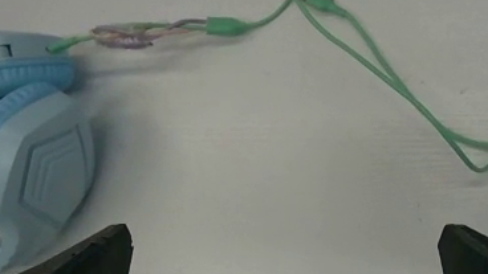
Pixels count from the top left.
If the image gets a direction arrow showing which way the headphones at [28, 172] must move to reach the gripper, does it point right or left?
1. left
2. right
2
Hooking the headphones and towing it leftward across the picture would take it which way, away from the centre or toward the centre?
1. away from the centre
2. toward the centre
1
